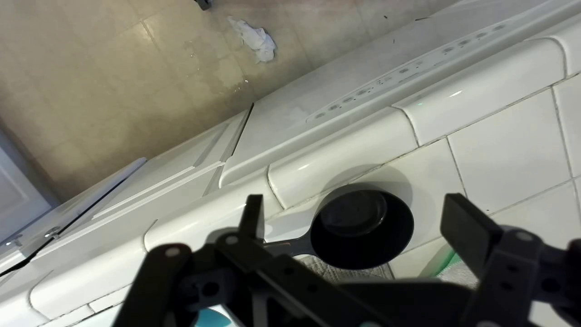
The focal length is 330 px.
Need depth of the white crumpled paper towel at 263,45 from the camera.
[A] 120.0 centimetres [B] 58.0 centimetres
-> A
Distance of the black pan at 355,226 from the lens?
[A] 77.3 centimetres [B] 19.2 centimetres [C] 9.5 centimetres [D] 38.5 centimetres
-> D
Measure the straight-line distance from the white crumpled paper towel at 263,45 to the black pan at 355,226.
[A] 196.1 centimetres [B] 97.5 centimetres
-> B
